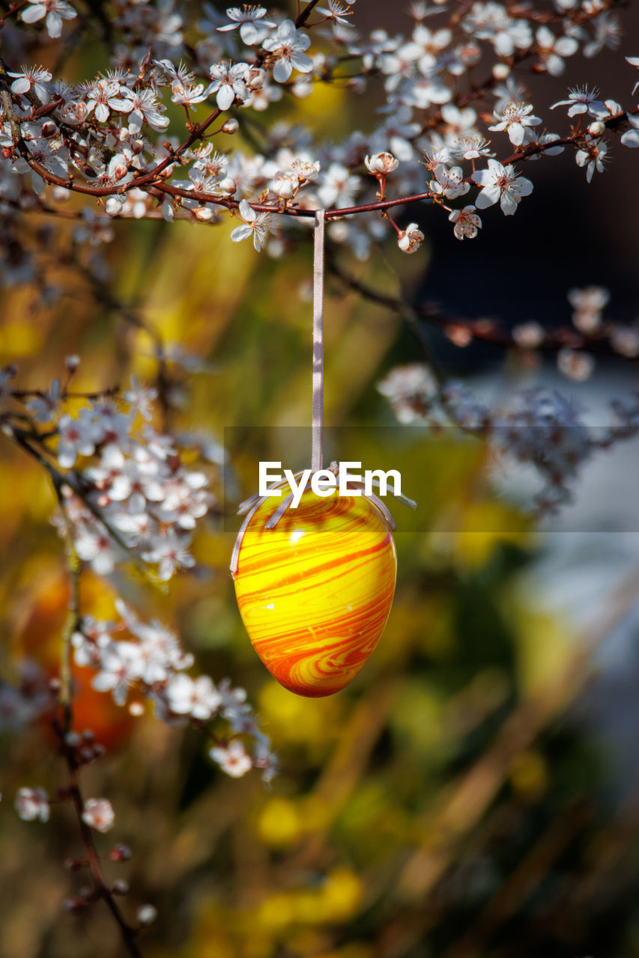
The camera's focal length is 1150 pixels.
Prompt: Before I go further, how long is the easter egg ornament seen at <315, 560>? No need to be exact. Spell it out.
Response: thirteen centimetres

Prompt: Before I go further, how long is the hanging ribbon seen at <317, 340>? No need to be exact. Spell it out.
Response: seven centimetres

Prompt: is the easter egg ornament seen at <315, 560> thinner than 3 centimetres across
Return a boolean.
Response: false

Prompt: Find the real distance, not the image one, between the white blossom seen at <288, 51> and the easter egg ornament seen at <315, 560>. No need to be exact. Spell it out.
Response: fourteen centimetres

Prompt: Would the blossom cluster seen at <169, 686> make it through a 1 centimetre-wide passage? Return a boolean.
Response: false

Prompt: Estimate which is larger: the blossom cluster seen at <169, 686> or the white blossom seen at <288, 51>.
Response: the blossom cluster

